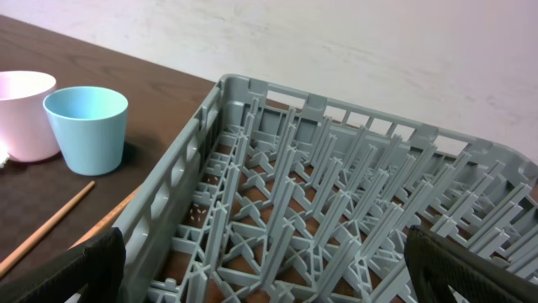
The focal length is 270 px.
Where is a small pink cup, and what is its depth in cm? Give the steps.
Position in the image: (29, 143)
Endpoints: (29, 71), (29, 161)
Size in pixels = 161 - 71 = 90 px
Actual size ≈ 10.2 cm
Distance from the camera = focal length × actual size / size in pixels = 270 × 10.2 / 90 = 30.6 cm
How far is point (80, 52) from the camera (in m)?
0.599
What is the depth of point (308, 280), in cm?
26.0
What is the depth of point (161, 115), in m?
0.465
